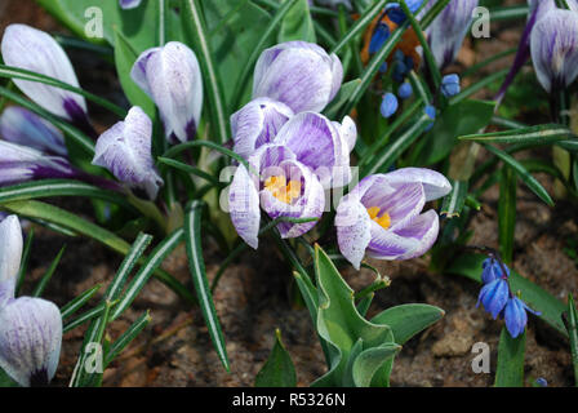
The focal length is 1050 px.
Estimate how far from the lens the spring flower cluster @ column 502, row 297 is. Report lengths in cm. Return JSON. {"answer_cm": 41.9}
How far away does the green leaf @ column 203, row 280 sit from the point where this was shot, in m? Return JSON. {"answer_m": 0.430}
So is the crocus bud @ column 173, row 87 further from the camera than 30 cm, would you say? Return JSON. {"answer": true}
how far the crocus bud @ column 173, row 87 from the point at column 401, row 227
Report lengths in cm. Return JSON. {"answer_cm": 11.0}
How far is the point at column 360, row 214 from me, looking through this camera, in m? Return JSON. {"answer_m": 0.405}
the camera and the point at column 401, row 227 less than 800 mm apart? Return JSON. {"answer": true}
